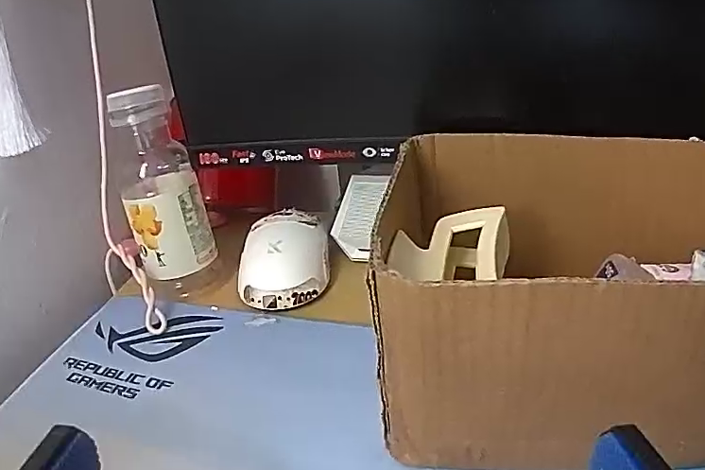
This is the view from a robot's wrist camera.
### From the viewpoint of the camera, is the small bottle to the right or left of the cardboard box near <507, 375>?
left

### left or right: which way does the white mouse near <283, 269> go to reach the cardboard box near <507, 375>?
right

### Is the white mouse too big across to fit between gripper fingers set to 3cm? (Y/N)
Y

### Which way, closer to the camera or farther from it, must the cardboard box near <507, 375> be carried to arrive at the white mouse?
farther

